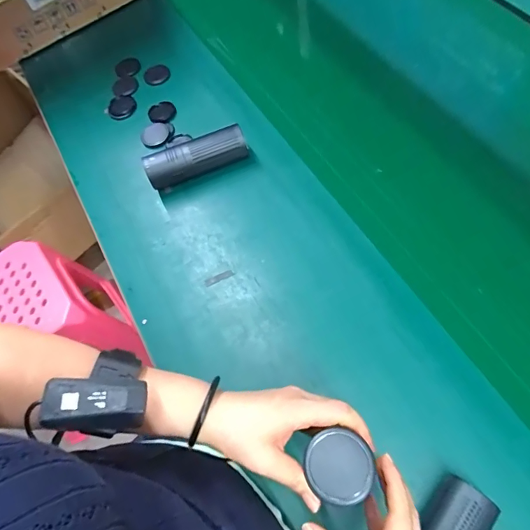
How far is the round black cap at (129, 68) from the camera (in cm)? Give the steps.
Edge pixels: (115, 67), (141, 67)
Real size: about 5.3 cm
Size in pixels = 141 - 115 = 26 px
Focal length: about 410 px
Depth = focal length * real size / size in pixels = 410 * 5.3 / 26 = 83.6 cm
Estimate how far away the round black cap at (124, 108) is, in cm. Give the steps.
Edge pixels: (107, 108), (136, 108)
Real size: about 5.4 cm
Size in pixels = 136 - 107 = 29 px
Depth = focal length * real size / size in pixels = 410 * 5.4 / 29 = 76.3 cm
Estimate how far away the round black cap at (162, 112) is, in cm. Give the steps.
Edge pixels: (147, 112), (176, 112)
Real size: about 5.3 cm
Size in pixels = 176 - 147 = 29 px
Depth = focal length * real size / size in pixels = 410 * 5.3 / 29 = 74.9 cm
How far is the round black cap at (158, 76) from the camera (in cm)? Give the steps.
Edge pixels: (143, 74), (170, 74)
Real size: about 5.3 cm
Size in pixels = 170 - 143 = 27 px
Depth = focal length * real size / size in pixels = 410 * 5.3 / 27 = 80.5 cm
